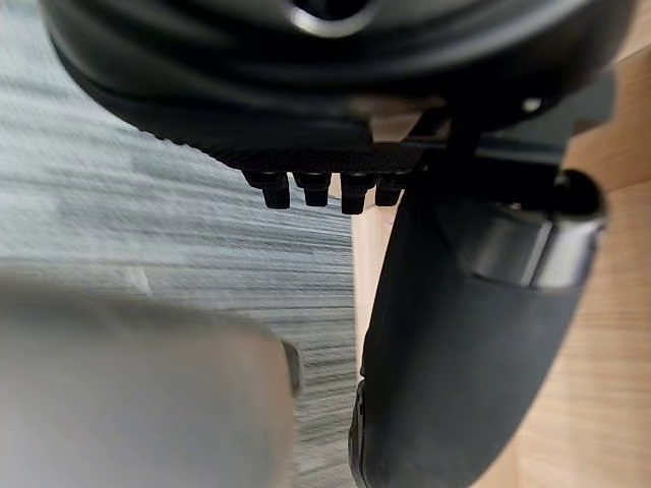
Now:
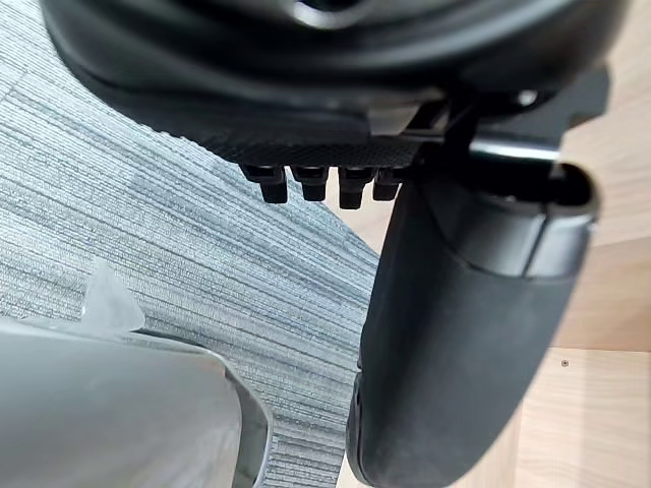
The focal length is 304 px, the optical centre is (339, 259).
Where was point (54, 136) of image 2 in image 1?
out of view
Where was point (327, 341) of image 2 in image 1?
[311, 290]
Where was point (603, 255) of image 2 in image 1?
hidden
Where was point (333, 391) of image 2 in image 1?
[332, 330]
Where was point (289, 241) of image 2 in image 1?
[239, 213]
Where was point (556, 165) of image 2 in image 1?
on the gripper
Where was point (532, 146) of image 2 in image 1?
moved
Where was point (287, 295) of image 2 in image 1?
[258, 264]
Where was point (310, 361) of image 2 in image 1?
[303, 313]
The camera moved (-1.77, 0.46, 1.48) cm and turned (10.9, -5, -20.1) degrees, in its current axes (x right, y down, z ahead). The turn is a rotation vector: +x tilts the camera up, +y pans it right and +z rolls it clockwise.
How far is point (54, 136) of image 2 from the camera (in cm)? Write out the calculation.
Same point in image 1: out of view, so can't triangulate
Estimated depth ≈ 36.9 cm
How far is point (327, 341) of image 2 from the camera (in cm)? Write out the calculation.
Same point in image 1: (311, 290)
Lens distortion: small
With the camera's turn undone = (311, 290) rotated by (-10.9, 5, 20.1) degrees = (317, 341)
Parallax in x = 317 - 327 = -10 px
Pixels from centre = 317 - 339 = -22 px
Depth = (focal length × move right - pixels from centre × move ahead) / parallax = (304 × (-1.77) - (-22) × 1.48) / (-10) = (-538.08 - (-32.56)) / (-10) = -505.52 / (-10) = 50.6 cm
